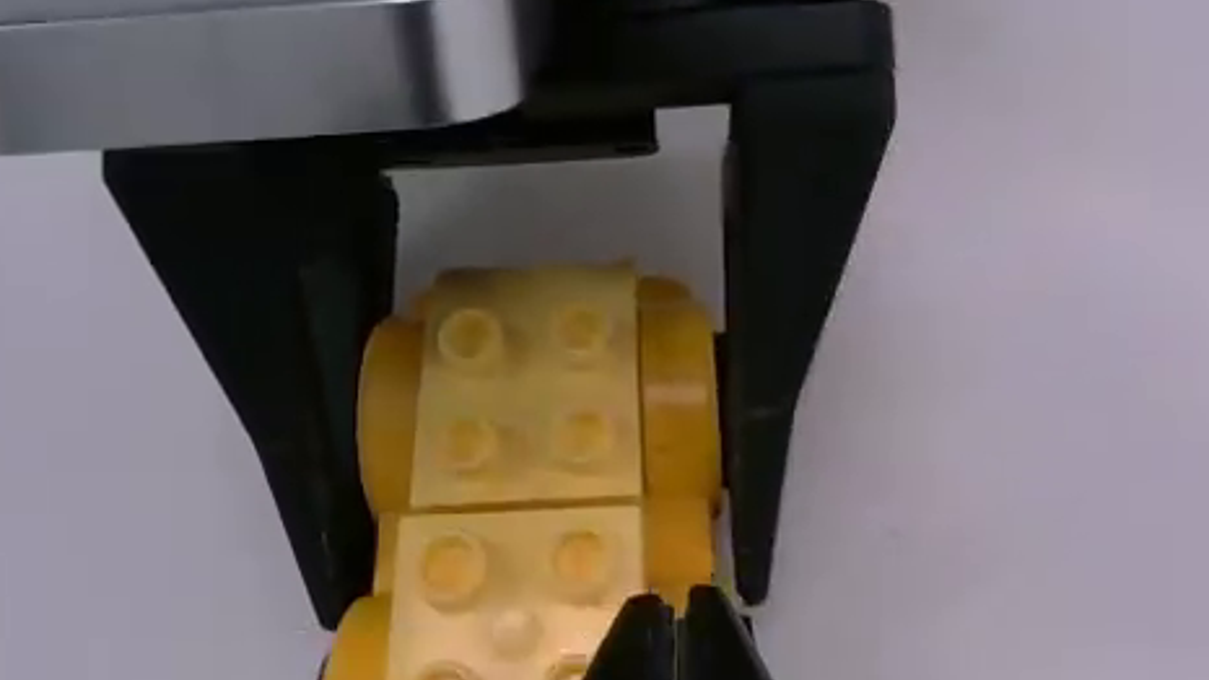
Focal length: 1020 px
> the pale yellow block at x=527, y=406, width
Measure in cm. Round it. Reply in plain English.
To grasp the pale yellow block at x=527, y=406, the gripper must open about 3 cm.
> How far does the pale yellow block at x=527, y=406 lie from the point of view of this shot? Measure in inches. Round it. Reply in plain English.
Seen from the camera, the pale yellow block at x=527, y=406 lies at a depth of 6 in.
